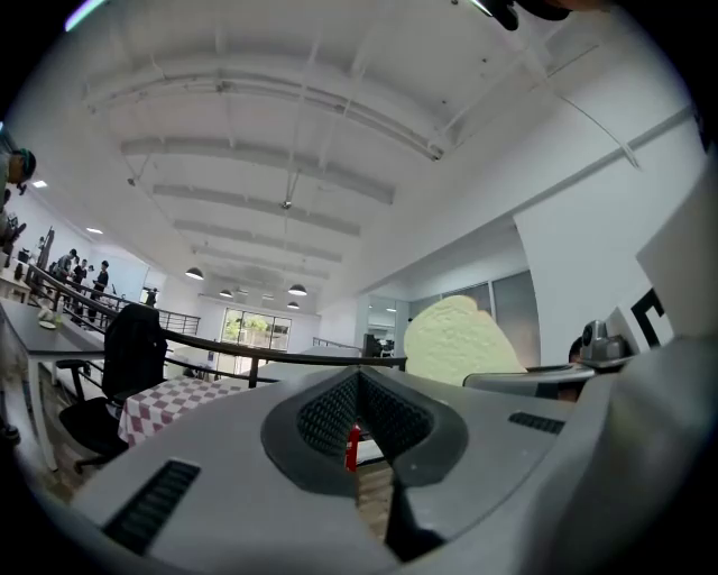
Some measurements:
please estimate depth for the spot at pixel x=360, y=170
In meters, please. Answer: It's roughly 2.343 meters from the lens.
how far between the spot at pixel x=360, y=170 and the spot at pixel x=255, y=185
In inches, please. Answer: I get 83.3 inches.
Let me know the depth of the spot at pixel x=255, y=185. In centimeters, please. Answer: Maybe 276.3 centimeters.
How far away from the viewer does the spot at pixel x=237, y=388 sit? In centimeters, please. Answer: Approximately 90.8 centimeters.
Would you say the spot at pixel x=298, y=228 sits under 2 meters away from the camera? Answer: no
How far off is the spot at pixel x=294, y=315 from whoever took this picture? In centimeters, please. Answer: About 667.2 centimeters from the camera.
